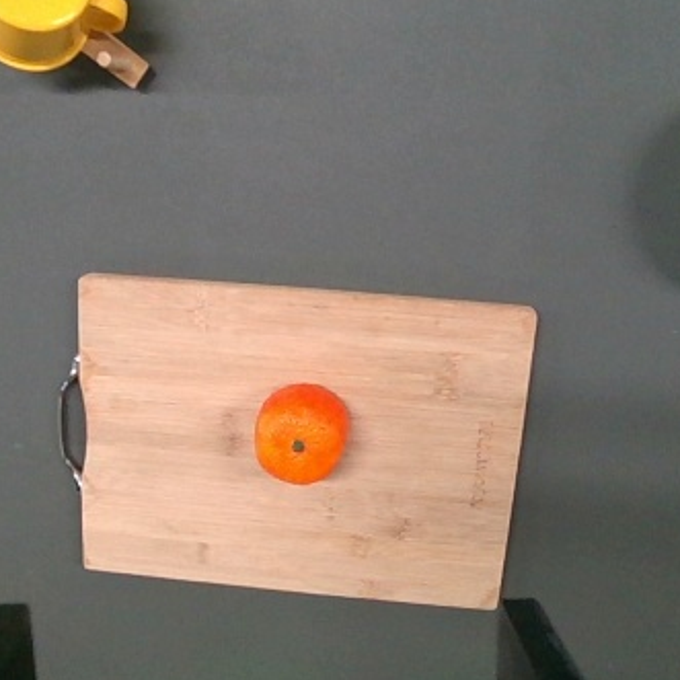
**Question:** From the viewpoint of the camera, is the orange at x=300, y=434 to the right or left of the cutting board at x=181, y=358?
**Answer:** Right

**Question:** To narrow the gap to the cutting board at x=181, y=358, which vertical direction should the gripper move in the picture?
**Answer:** Up

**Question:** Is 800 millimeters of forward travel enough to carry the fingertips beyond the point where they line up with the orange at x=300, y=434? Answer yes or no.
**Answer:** Yes

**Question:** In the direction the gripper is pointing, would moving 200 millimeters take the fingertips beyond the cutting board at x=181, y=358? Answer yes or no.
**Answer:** No

